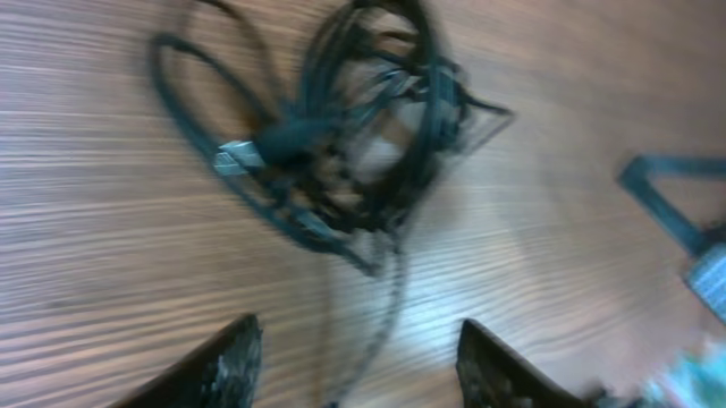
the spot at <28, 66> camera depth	124 millimetres
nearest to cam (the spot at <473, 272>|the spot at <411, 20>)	the spot at <411, 20>
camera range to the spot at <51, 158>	132 millimetres
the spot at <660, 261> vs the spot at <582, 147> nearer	the spot at <582, 147>
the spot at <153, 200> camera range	152 millimetres
